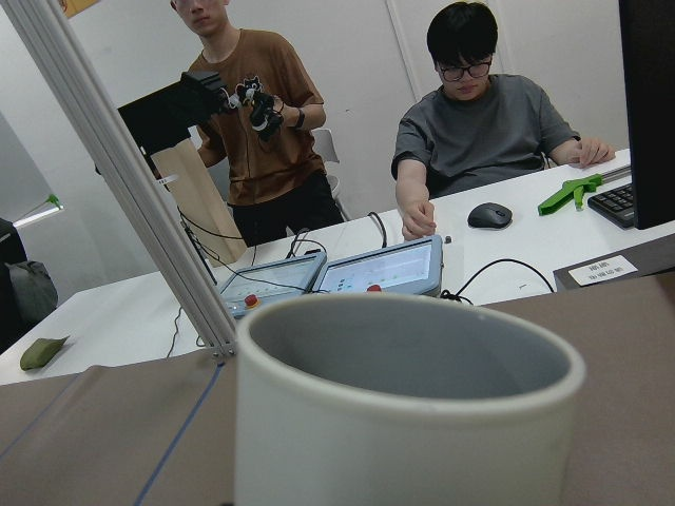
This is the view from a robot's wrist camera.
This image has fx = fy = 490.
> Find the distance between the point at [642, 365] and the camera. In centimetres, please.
50.8
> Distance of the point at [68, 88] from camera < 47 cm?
no
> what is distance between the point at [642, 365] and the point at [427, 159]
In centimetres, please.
108.7
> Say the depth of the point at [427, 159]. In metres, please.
1.516
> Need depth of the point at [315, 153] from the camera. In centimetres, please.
187.2
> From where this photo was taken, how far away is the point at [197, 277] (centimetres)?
77.4
